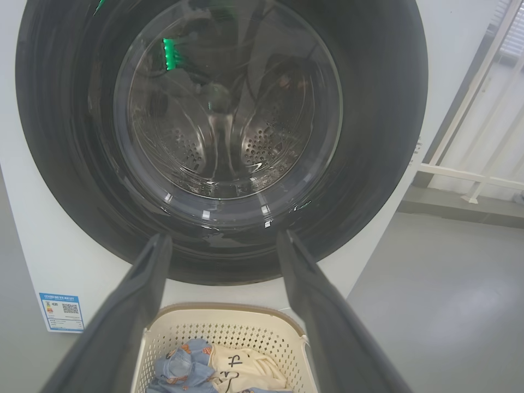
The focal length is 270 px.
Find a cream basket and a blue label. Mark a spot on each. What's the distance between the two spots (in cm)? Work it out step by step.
Cream basket: pixel (221, 319), depth ≈ 51.4 cm
Blue label: pixel (62, 313), depth ≈ 49.0 cm
Offset in the image plane ≈ 29.4 cm
Depth offset = 51.4 - 49.0 = 2.4 cm
Distance = √(offset in the image plane² + depth offset²) = √(29.4² + 2.4²) = 29.5 cm
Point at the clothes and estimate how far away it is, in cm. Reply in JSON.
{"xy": [207, 371], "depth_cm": 47.5}
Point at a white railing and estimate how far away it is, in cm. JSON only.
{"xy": [499, 109], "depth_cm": 119.1}
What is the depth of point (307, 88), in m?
0.34
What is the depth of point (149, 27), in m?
0.29
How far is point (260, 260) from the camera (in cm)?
42.2
